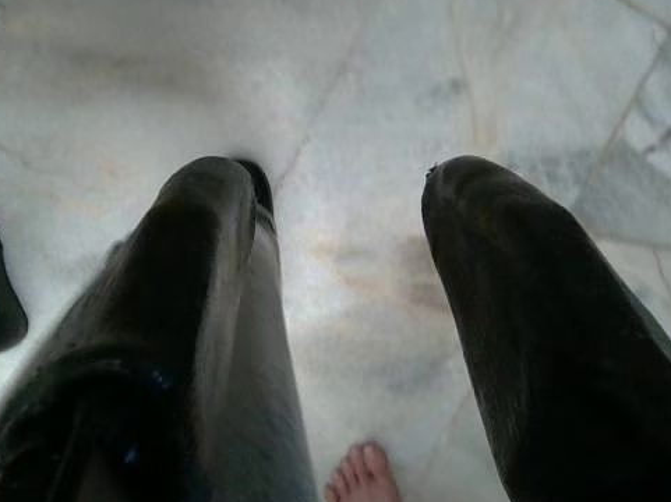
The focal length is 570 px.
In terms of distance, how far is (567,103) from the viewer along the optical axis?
2.099 feet

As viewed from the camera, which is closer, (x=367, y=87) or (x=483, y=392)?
(x=483, y=392)

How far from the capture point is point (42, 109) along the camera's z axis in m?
0.549

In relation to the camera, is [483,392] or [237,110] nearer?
[483,392]

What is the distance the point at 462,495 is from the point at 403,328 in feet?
0.758

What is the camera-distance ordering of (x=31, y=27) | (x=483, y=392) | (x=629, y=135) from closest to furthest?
(x=483, y=392) → (x=31, y=27) → (x=629, y=135)

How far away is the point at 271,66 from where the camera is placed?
575 mm

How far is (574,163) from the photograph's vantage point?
2.164ft

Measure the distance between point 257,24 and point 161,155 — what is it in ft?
0.547

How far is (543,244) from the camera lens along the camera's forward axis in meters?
0.066

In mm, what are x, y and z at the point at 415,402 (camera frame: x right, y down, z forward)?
(94, 180, 688)

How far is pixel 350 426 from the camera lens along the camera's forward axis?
68.1 cm

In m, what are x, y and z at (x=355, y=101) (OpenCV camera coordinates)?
(0.020, -0.161, 0.598)

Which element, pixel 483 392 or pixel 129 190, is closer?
pixel 483 392

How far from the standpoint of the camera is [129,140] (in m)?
0.566

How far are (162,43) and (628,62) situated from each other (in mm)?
517

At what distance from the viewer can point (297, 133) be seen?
23.46 inches

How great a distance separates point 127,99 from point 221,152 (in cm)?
10.7

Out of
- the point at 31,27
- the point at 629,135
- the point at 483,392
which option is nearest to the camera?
the point at 483,392

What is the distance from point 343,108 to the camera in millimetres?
597

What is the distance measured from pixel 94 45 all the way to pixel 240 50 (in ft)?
0.475

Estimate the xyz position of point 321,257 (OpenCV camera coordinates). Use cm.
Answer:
(-1.6, 0.6, 63.2)

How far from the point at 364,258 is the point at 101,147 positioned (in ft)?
1.001
